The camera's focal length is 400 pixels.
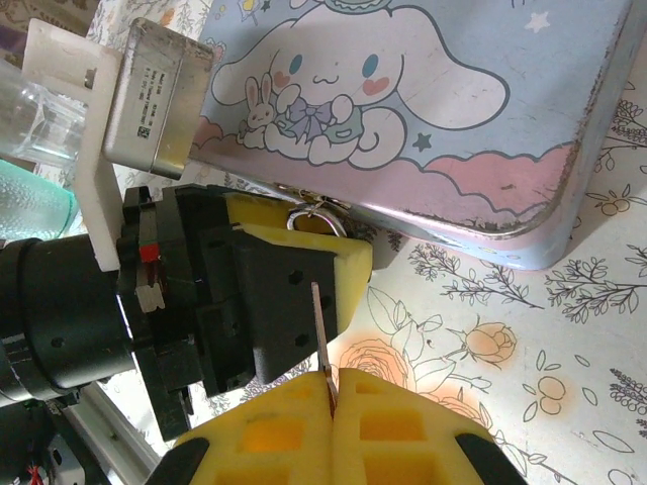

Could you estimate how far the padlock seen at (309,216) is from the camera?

~7.4 inches

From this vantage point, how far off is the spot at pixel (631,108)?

~5.9 inches

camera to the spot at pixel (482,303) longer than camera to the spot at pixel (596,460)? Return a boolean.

true

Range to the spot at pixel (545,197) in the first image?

~3.6 inches

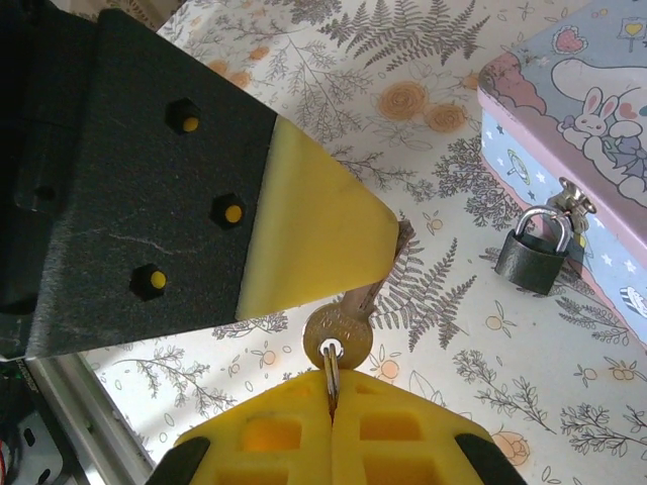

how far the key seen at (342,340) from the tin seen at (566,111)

~6.7 inches

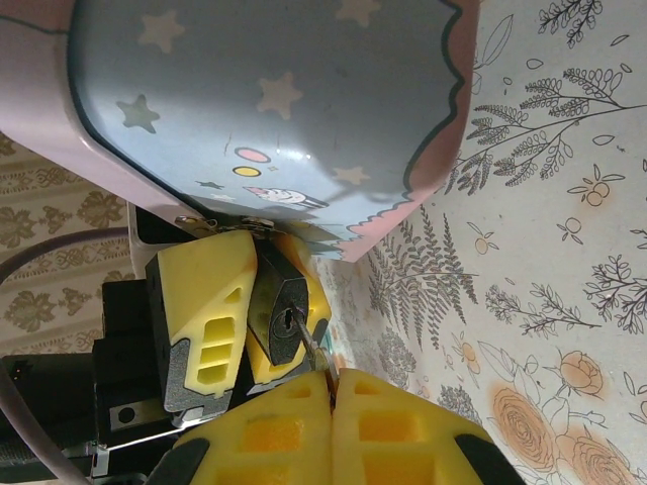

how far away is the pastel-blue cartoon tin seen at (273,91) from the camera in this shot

~2.3 inches

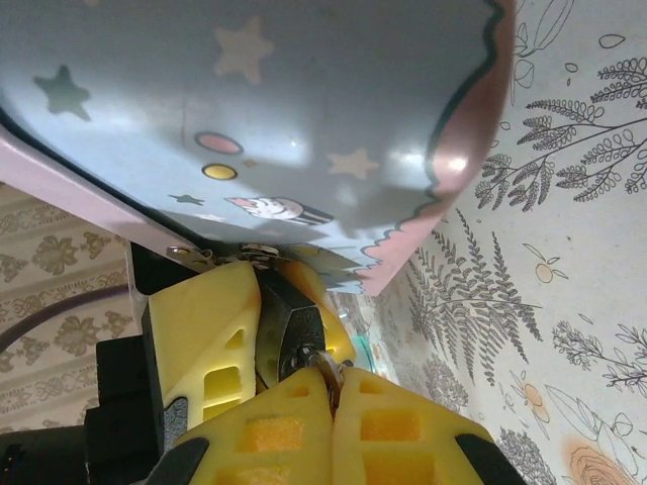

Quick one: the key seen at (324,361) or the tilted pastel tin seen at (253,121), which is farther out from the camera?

the key

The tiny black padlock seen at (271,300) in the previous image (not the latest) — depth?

~4.8 inches

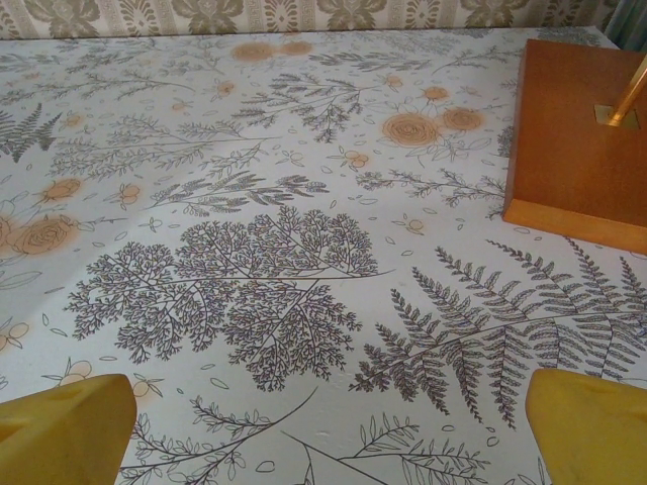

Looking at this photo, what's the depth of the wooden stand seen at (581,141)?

~9.7 inches

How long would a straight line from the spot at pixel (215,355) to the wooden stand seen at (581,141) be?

~9.8 inches

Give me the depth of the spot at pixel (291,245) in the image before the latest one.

~3.8 inches

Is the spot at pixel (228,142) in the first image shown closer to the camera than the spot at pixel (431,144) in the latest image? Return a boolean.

true

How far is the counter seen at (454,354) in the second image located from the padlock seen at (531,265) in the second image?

~2.6 inches

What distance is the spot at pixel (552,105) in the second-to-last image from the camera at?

~4.9 inches

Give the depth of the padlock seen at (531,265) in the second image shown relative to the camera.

~8.5 inches

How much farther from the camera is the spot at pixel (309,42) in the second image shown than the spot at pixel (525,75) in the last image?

3.2 inches

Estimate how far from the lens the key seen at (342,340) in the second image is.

~3.8 inches

